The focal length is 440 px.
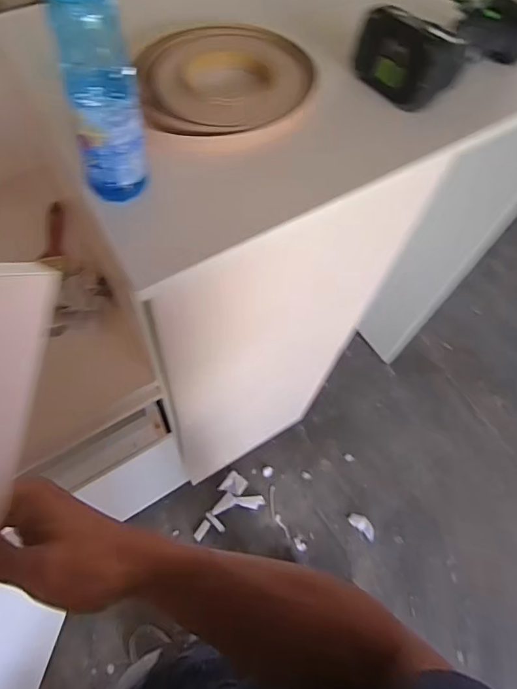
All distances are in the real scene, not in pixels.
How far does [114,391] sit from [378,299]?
0.926m

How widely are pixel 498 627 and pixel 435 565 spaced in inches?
8.27

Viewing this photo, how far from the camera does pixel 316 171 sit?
69.5cm

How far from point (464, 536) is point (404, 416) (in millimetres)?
349

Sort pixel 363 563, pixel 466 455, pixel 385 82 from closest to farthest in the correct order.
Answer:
pixel 385 82
pixel 363 563
pixel 466 455

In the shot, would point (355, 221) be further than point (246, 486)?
No

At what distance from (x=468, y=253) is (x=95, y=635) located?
1.325 meters

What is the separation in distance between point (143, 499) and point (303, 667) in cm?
99.3

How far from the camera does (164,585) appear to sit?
1.053 feet

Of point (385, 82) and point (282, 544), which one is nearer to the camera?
point (385, 82)

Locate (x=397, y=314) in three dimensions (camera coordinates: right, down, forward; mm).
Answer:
(416, -108, 1399)

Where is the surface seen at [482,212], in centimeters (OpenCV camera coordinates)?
(48.5, -29.8, 98.1)

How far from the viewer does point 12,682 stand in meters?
1.136

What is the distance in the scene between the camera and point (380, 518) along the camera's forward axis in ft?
4.688

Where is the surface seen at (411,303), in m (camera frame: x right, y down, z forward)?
(0.437, -0.135, 1.333)

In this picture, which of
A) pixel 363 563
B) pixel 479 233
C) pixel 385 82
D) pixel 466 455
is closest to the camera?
pixel 385 82

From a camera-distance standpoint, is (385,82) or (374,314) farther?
(374,314)

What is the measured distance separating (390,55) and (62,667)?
147.0 centimetres

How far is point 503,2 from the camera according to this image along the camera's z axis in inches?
20.25

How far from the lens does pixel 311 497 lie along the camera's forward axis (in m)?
1.420

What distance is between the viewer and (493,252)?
1754mm

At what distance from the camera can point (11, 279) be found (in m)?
0.228

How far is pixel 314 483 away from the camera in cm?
143.3
